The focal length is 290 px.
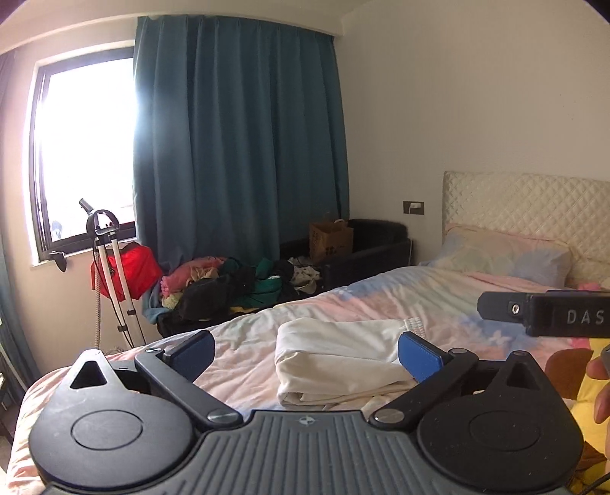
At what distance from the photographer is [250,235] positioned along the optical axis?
1.89m

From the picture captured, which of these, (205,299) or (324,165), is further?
(324,165)

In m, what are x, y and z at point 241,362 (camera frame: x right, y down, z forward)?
(-0.172, 0.243, 0.684)

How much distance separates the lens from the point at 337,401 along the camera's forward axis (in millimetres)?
532

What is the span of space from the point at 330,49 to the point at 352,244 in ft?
5.66

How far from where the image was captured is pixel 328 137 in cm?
209.7

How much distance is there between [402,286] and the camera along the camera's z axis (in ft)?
3.42

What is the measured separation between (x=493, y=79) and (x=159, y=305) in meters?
2.25

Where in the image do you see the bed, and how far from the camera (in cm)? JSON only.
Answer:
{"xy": [343, 300], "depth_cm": 97.6}

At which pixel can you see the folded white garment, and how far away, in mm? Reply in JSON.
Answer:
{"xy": [335, 358], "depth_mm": 593}

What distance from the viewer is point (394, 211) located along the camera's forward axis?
191.7 centimetres

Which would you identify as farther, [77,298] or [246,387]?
[77,298]

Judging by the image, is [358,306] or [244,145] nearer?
[358,306]

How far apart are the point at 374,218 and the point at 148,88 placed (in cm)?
186.8

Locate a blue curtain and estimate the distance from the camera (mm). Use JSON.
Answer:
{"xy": [237, 144], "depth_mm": 1731}

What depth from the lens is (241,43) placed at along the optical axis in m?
1.55

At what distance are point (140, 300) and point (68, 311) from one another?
57.1 centimetres

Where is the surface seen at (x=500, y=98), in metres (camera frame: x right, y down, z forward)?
(0.996, -0.882, 1.032)

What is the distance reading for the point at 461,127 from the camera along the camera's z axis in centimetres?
129.3

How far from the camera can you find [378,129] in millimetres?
1837
